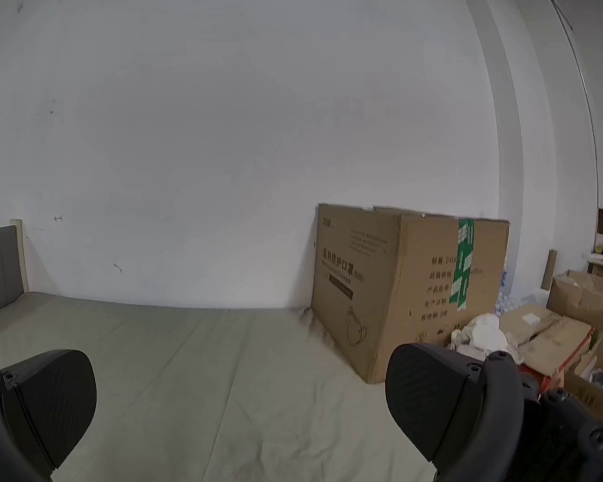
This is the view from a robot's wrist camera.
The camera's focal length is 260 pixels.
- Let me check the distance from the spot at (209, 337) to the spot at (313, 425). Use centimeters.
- Approximately 51 centimeters
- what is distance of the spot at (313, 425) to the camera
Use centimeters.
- Approximately 53 centimeters
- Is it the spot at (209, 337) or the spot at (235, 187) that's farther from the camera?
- The spot at (235, 187)
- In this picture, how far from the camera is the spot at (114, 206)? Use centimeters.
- Approximately 95 centimeters
